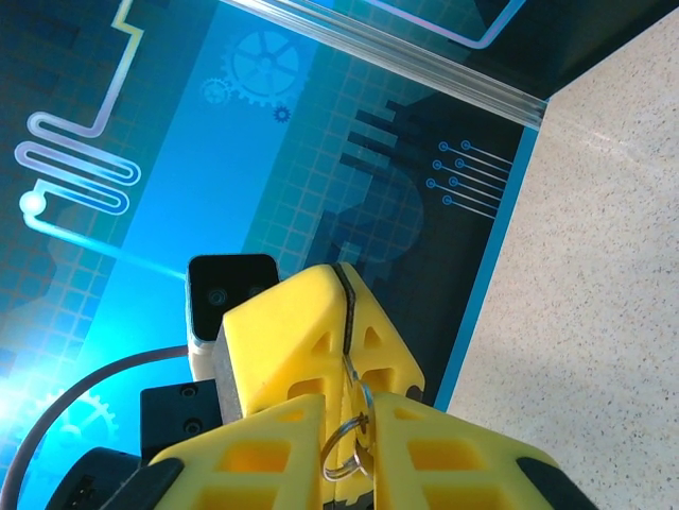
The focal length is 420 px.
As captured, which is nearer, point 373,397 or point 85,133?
point 373,397

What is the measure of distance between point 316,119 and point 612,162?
46.9cm

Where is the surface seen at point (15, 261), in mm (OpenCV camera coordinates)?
(-537, 4, 678)

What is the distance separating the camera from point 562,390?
42.9 cm

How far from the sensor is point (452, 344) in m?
0.754

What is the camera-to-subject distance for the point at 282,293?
0.111 metres

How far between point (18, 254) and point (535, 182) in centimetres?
84.7

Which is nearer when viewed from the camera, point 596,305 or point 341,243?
point 596,305

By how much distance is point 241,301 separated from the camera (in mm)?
189

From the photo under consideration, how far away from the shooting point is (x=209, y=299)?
0.602 feet

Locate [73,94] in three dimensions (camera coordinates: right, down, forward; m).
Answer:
(-0.454, -0.280, 0.698)

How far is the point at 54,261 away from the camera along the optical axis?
2.248ft

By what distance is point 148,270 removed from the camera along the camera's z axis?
0.702 metres

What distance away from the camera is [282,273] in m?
0.728

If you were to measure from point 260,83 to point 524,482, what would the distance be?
781 millimetres

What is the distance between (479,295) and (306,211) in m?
0.340

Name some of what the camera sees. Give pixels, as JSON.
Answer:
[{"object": "ring", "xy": [346, 452]}]

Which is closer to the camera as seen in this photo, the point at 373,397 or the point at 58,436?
the point at 373,397
